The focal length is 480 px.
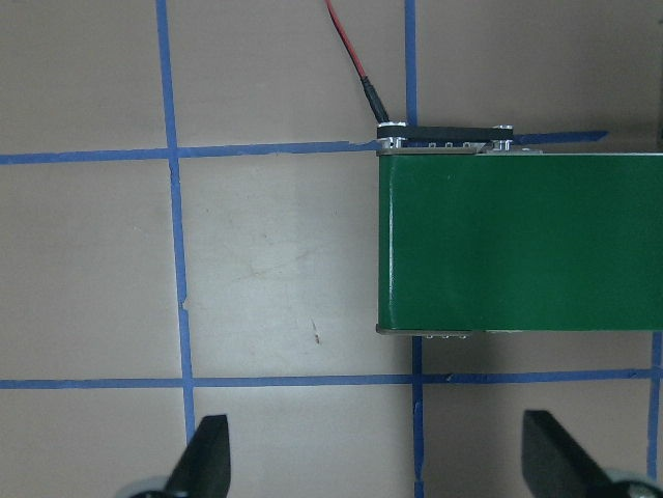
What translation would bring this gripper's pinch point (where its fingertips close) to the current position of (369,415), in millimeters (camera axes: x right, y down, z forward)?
(24, 115, 343)

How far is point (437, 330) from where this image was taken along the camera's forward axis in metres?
0.41

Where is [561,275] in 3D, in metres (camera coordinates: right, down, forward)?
(0.193, 0.021, 0.408)

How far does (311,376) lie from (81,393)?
0.25 metres

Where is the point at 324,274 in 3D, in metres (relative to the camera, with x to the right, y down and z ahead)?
(-0.010, 0.024, 0.488)

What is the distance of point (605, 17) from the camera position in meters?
0.45

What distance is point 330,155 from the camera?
0.47 metres

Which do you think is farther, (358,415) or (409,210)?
(358,415)

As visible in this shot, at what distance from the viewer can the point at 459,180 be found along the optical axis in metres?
0.40

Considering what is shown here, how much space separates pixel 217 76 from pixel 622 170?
0.38 m

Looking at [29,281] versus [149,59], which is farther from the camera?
[29,281]

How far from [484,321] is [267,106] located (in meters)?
0.29

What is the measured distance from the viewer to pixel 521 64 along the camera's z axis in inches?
18.03

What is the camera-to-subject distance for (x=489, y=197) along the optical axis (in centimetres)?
40.3

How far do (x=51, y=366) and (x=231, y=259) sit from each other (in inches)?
9.01

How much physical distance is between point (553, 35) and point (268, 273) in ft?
1.17

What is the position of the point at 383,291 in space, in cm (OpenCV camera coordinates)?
(4.3, 3.5, 41.6)

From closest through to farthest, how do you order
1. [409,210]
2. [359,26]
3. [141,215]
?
1. [409,210]
2. [359,26]
3. [141,215]

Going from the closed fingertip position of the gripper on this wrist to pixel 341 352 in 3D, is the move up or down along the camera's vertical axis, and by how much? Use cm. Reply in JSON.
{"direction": "down", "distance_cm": 4.7}

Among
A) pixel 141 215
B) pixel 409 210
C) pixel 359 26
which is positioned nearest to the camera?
pixel 409 210

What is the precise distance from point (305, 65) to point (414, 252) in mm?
212

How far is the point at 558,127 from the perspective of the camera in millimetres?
463

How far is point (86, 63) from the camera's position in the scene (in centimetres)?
47.4

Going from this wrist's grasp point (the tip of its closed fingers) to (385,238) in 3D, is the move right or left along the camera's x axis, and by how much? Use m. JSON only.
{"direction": "right", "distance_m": 0.032}

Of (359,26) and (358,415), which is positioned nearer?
(359,26)

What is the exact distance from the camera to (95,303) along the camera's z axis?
0.50 metres

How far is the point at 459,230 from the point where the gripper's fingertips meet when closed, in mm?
274
